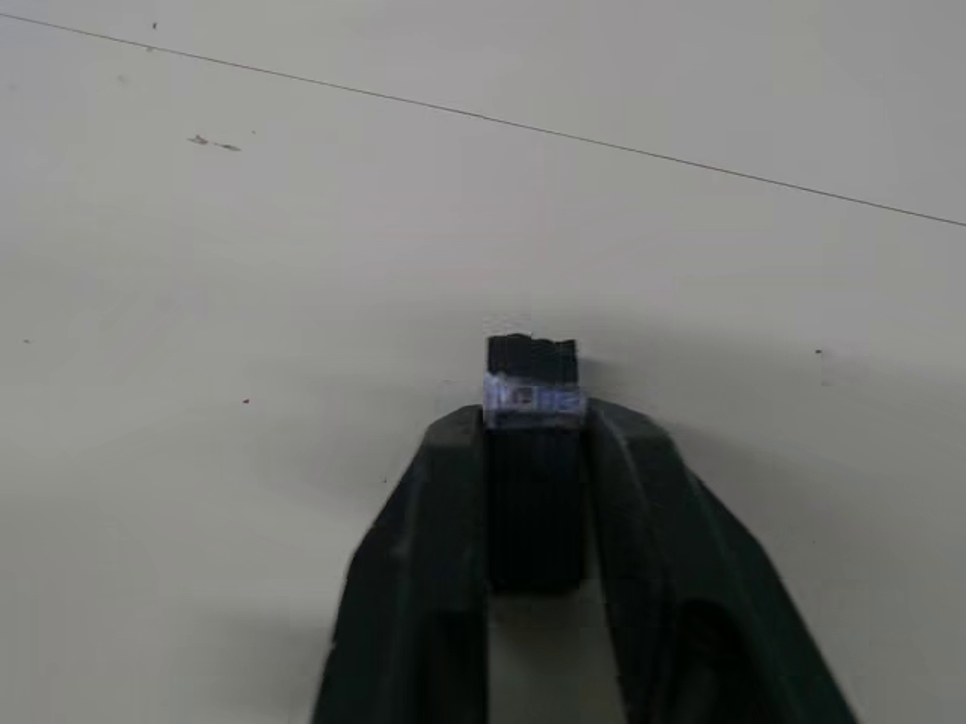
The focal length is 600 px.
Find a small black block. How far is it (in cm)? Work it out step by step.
Pixel: (532, 460)
Edge pixels: (534, 340), (534, 592)
Span in pixels = 592 - 340 = 252 px
Actual span ≈ 3.9 cm
Depth = focal length * actual span / span in pixels = 600 * 3.9 / 252 = 9.3 cm
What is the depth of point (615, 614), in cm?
7.8
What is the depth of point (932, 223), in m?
0.127
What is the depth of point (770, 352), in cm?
11.1
